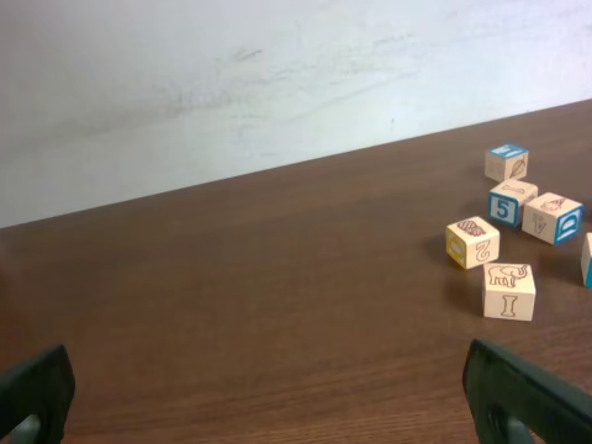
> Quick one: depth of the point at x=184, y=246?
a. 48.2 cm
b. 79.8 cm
a
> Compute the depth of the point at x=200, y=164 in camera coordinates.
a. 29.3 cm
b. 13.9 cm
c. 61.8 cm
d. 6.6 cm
c
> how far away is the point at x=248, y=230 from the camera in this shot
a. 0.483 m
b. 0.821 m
a
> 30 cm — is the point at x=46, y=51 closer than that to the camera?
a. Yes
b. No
b
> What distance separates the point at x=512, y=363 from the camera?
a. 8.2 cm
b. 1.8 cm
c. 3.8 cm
a
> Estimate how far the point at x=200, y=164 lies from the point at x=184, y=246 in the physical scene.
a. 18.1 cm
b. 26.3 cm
a
